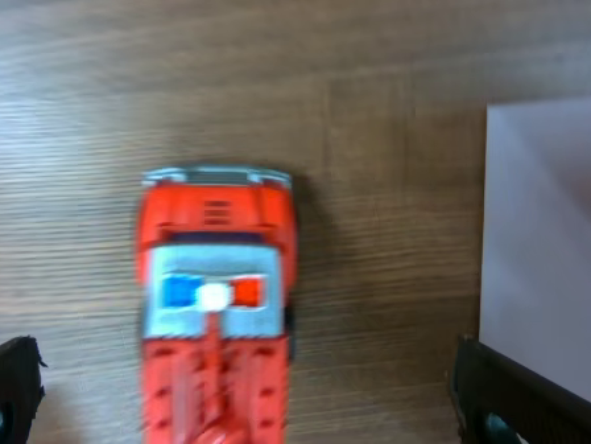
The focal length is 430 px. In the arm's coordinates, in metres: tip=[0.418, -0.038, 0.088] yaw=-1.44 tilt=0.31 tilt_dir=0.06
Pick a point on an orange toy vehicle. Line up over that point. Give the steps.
Orange toy vehicle: at (215, 253)
Spot straight below the gripper: (241, 304)
Gap right in the image ≈ -0.008 m
Gap up in the image ≈ 0.014 m
Image right, in the arm's axes = (cos(yaw), sin(yaw)) = (cos(-1.44), sin(-1.44)) = (0.130, -0.991)
Image up, in the arm's axes = (-sin(yaw), cos(yaw)) = (0.991, 0.130)
Move = gap right × image right + gap up × image up = -0.008 × (0.130, -0.991) + 0.014 × (0.991, 0.130) = (0.013, 0.010) m
Goal = tip + move = (0.418, -0.038) + (0.013, 0.010) = (0.431, -0.028) m
Distance to move = √(0.013² + 0.010²) = 0.016 m
Lined up to begin with (within 0.02 m)? 0.016 < 0.02, so yes
